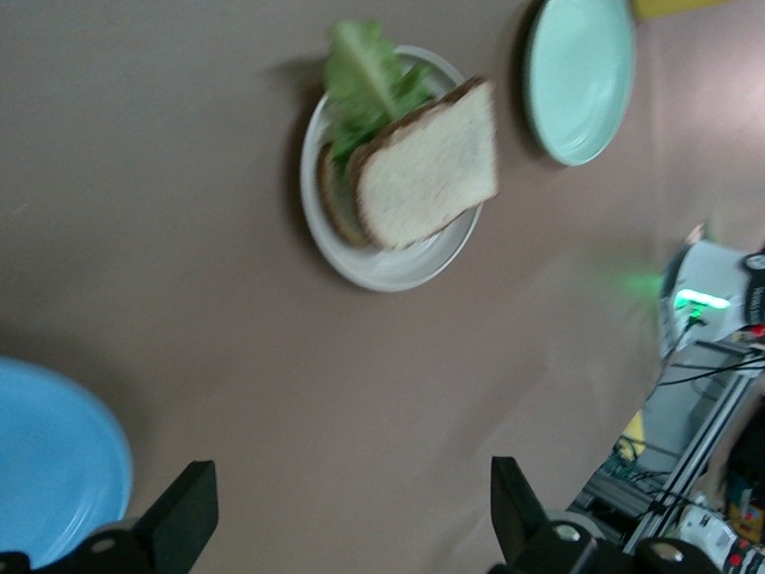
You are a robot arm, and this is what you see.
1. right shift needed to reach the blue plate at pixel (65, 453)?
no
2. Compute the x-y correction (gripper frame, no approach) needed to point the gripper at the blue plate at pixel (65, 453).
It's 19.7 centimeters left and 5.3 centimeters down in the gripper's frame.
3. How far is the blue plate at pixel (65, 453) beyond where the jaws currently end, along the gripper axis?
About 12.7 centimeters along the axis.
